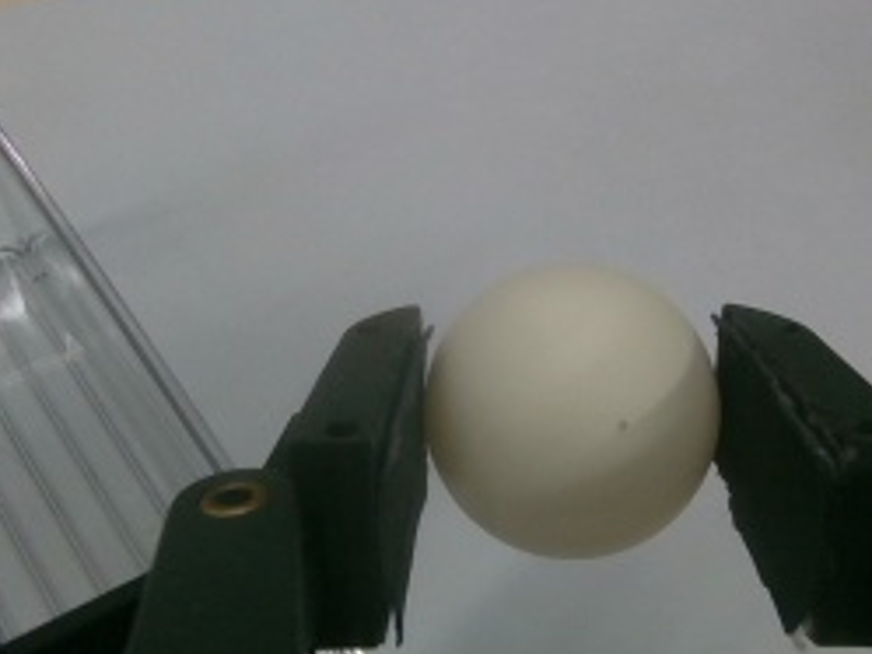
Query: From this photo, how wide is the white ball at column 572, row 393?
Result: 35 mm
